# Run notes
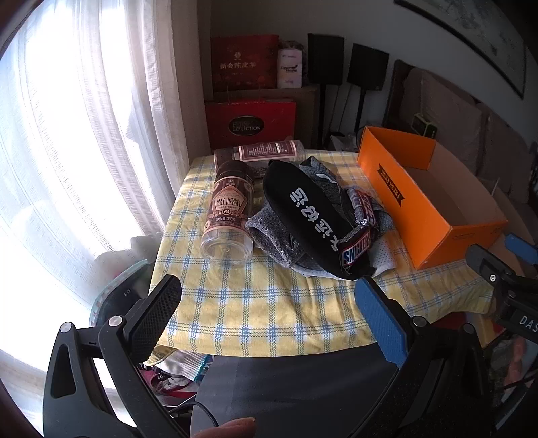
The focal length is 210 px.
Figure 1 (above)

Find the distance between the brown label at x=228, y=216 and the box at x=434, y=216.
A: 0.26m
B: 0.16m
A: 0.26m
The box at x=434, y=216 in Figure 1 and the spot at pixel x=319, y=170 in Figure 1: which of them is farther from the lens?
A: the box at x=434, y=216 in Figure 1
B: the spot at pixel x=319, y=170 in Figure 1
B: the spot at pixel x=319, y=170 in Figure 1
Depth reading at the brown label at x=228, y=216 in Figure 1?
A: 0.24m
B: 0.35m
A: 0.24m
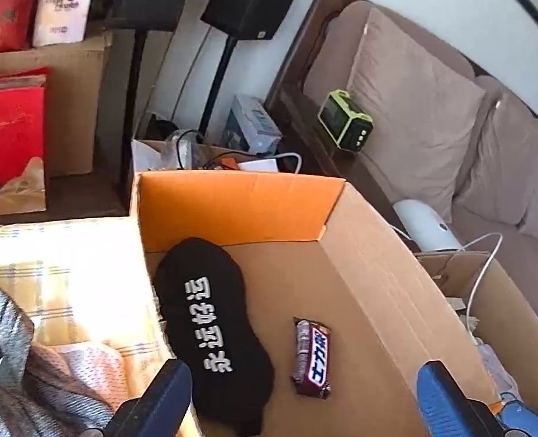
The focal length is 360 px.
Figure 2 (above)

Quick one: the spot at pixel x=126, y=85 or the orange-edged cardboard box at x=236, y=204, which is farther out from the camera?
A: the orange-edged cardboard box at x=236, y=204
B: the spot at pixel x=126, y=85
B: the spot at pixel x=126, y=85
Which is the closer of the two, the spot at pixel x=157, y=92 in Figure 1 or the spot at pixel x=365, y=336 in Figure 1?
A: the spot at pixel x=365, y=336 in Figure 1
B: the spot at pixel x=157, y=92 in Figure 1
A: the spot at pixel x=365, y=336 in Figure 1
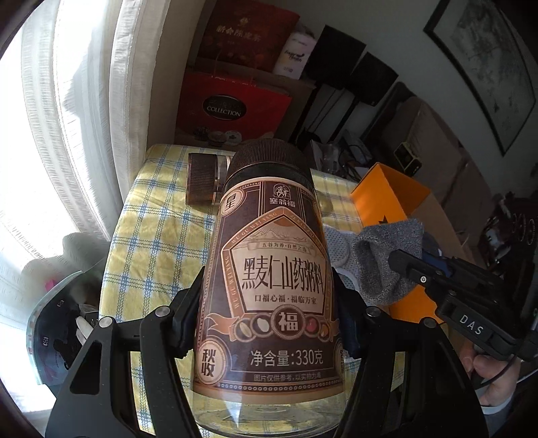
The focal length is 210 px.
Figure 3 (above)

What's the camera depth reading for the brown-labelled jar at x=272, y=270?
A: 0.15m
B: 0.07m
B: 0.07m
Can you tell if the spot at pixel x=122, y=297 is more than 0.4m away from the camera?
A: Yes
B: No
B: No
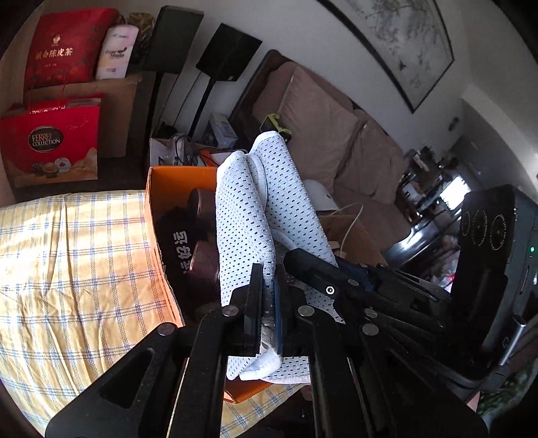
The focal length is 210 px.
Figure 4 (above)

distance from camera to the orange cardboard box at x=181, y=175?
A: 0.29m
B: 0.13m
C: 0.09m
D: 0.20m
A: 0.29m
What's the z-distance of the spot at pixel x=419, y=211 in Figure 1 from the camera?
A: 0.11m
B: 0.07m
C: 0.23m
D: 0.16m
C: 0.23m
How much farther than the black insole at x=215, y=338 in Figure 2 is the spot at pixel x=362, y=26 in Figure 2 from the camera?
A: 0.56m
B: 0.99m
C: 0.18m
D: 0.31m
A: 0.56m
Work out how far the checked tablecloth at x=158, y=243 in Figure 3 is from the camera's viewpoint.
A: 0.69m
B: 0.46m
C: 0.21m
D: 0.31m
C: 0.21m
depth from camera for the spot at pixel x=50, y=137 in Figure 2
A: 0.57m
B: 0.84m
A: 0.57m
